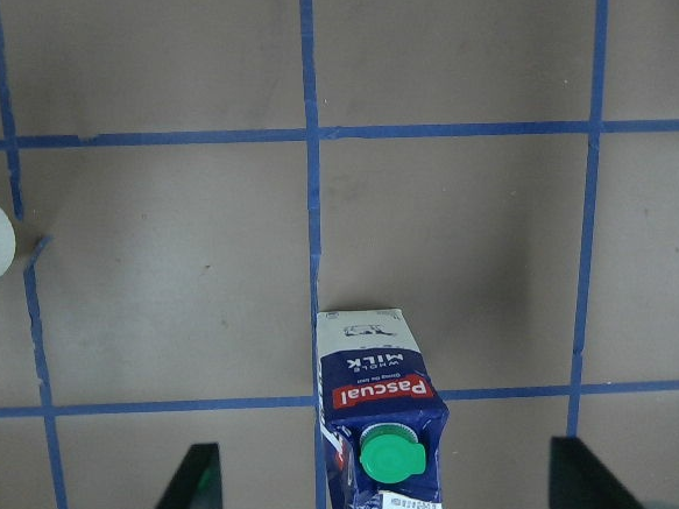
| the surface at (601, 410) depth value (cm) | 51.0 |
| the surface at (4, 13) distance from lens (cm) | 42.1 |
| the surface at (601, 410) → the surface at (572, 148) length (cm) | 24.8 |
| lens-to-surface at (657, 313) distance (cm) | 49.2 |
